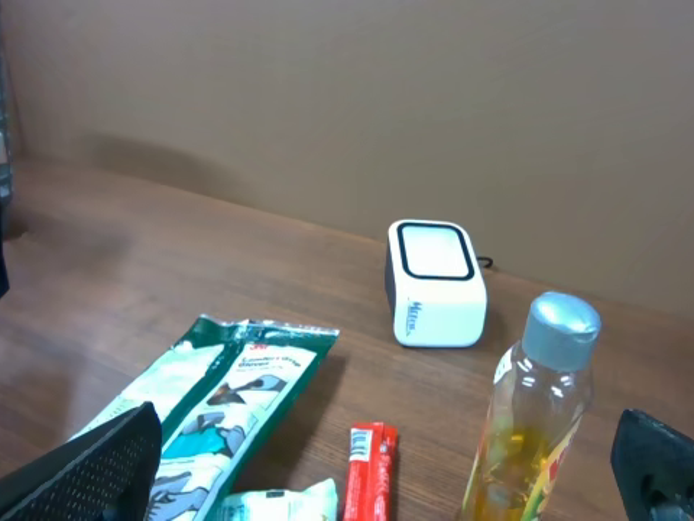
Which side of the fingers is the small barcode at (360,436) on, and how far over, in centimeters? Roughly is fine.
2 cm left
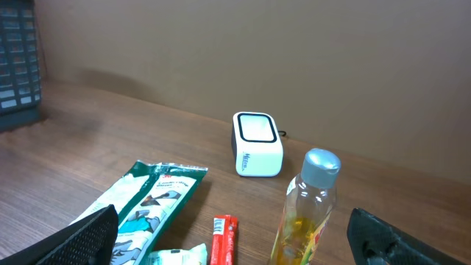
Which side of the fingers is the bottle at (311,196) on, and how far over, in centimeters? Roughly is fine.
7 cm right
